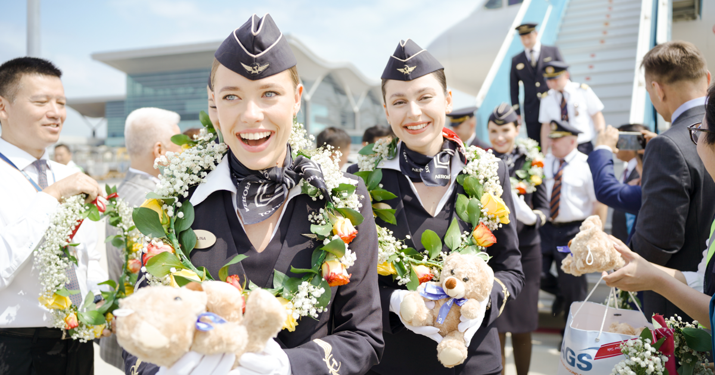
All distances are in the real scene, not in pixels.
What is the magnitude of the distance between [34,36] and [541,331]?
24.9 feet

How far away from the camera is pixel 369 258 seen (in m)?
1.67

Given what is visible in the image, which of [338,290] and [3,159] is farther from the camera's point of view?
[3,159]

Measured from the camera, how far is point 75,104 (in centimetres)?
4622

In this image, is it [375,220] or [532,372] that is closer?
[375,220]

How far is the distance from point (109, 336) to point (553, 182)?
4471 mm

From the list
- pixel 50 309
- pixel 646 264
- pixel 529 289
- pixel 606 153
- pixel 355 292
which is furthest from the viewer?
pixel 529 289

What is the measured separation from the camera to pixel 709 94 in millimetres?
1578

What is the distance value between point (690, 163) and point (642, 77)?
676cm

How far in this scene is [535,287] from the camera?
4.07m

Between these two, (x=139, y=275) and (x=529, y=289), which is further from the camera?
(x=529, y=289)

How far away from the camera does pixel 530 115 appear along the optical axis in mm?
7137

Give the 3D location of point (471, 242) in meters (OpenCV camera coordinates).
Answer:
(0.55, 0.27, 2.12)

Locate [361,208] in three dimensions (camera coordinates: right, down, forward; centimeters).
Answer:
(2, 8, 176)

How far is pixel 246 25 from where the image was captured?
153cm

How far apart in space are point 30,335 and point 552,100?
6327mm

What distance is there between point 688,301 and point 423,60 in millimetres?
1521

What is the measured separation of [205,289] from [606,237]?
1762 millimetres

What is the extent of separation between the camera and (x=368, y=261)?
1662 millimetres

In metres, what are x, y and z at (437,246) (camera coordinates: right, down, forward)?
(0.37, 0.27, 2.02)

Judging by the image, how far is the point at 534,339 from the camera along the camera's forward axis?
209 inches

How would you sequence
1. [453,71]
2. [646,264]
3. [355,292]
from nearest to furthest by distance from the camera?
1. [355,292]
2. [646,264]
3. [453,71]

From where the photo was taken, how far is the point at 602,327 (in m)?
1.98
